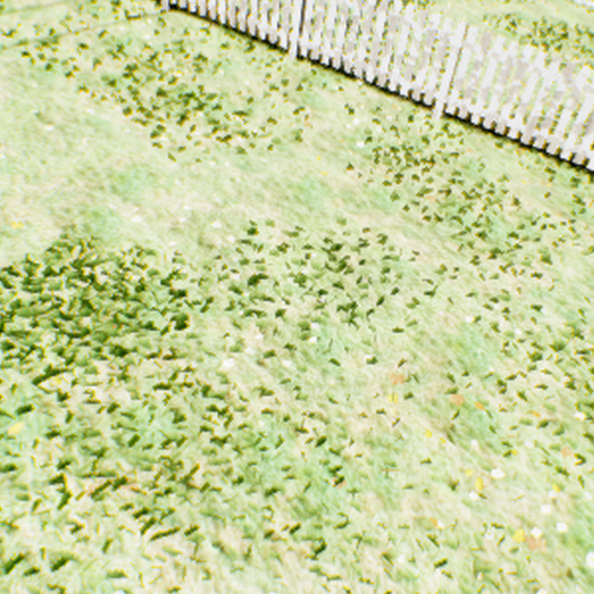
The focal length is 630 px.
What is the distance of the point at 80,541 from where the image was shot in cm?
406

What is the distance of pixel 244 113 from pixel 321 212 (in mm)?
2234

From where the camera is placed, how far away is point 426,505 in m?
4.46

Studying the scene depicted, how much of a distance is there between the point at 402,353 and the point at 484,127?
5.01 metres

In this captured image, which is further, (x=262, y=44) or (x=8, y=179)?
(x=262, y=44)

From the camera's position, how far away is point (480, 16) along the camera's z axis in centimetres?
1325

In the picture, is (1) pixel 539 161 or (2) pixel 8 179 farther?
(1) pixel 539 161

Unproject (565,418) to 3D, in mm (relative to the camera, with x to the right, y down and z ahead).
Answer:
(2255, 1015, 5103)

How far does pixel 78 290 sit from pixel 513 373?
12.7 feet

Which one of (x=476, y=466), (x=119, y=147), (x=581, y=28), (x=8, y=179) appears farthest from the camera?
(x=581, y=28)

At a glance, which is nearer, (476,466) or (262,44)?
(476,466)

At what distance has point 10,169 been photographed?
6883 mm

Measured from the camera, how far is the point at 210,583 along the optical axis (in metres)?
3.94

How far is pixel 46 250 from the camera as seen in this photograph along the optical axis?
5.95 meters

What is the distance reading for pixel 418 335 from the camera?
18.8 feet

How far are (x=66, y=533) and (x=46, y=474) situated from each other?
0.46 metres

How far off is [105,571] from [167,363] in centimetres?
166

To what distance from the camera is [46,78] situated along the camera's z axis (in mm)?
8471

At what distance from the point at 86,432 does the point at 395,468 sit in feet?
7.23

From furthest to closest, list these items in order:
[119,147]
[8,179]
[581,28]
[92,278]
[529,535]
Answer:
[581,28] > [119,147] > [8,179] > [92,278] > [529,535]

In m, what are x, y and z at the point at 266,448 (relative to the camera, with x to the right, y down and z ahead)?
(-0.20, 1.09, 4.64)

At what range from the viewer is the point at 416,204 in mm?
7369

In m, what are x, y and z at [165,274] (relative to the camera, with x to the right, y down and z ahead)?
(-1.17, -0.21, 5.96)
